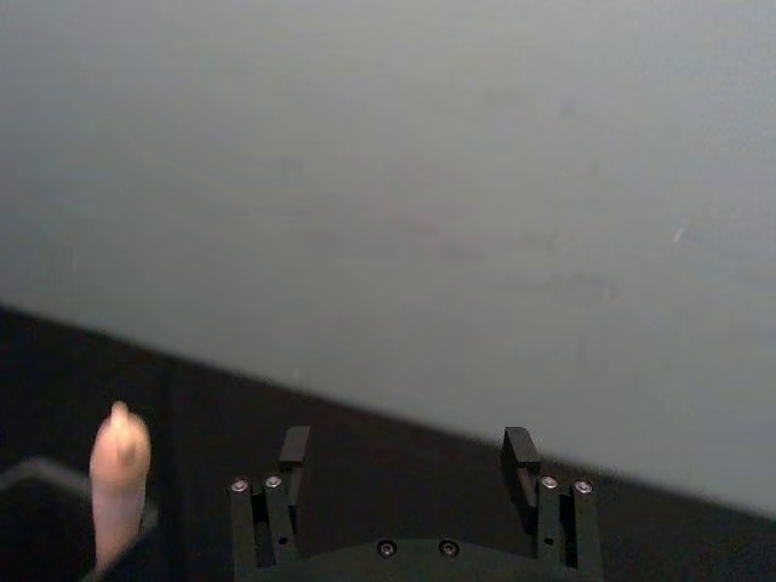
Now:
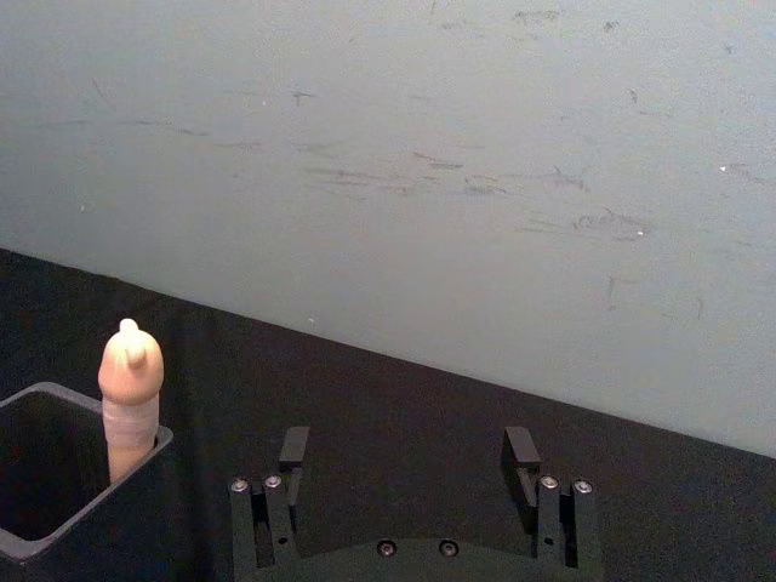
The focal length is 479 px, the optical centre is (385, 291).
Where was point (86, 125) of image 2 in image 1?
[81, 187]
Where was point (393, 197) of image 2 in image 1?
[376, 256]
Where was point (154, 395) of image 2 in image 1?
[141, 480]
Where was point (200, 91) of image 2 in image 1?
[192, 157]
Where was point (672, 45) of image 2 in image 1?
[629, 122]
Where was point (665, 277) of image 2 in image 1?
[637, 332]
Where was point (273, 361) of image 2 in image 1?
[260, 418]
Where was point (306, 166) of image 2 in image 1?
[292, 228]
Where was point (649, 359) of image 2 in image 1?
[627, 411]
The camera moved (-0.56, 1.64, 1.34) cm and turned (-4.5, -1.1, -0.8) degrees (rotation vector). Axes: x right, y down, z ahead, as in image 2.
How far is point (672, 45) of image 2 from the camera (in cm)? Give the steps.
In image 1: (629, 122)
Lens distortion: small
With the camera's turn undone = (629, 122) rotated by (4.5, 1.1, 0.8) degrees = (651, 80)
Parallax in y = 80 - 45 = 35 px
Pixels from centre = 80 - 291 = -211 px
Depth = (focal length * move down - pixels from centre * move ahead) / parallax = (479 * 1.64 - (-211) * 1.34) / 35 = (785.56 - (-282.74)) / 35 = 1068.3 / 35 = 30.5 cm
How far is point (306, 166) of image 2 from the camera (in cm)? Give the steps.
In image 1: (292, 228)
Lens distortion: small
With the camera's turn undone = (292, 228) rotated by (4.5, 1.1, 0.8) degrees = (301, 188)
Parallax in y = 188 - 166 = 22 px
Pixels from centre = 188 - 291 = -103 px
Depth = (focal length * move down - pixels from centre * move ahead) / parallax = (479 * 1.64 - (-103) * 1.34) / 22 = (785.56 - (-138.02)) / 22 = 923.58 / 22 = 42.0 cm
